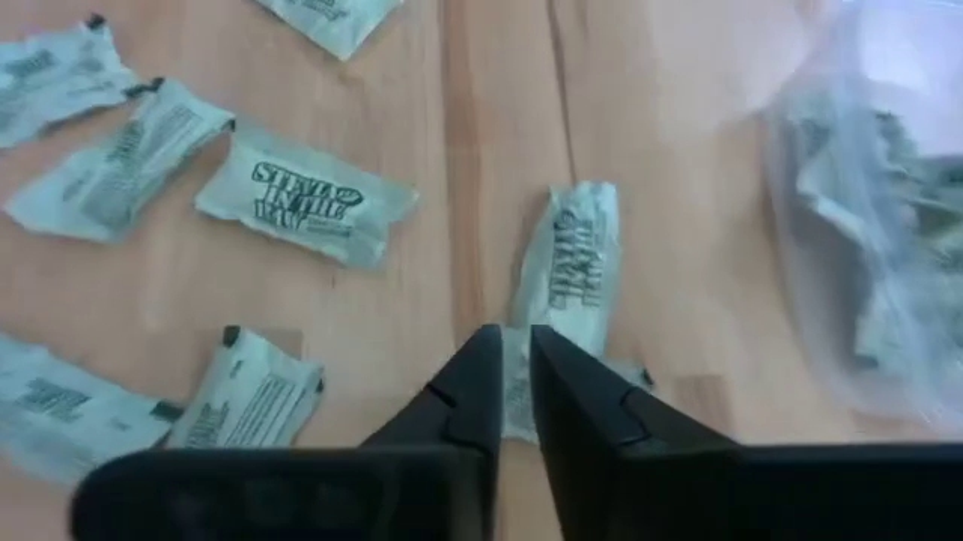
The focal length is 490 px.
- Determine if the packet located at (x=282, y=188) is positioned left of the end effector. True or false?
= true
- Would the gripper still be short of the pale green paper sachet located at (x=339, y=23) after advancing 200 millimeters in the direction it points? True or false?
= false
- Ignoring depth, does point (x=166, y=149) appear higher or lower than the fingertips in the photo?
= higher
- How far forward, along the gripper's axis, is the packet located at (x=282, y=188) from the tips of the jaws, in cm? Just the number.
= 4.9
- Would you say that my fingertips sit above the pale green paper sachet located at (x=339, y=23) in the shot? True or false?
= false
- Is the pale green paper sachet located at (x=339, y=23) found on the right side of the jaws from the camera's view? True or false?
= false
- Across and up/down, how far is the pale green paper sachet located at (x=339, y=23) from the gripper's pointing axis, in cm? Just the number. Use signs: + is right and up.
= (-5.9, 7.6)
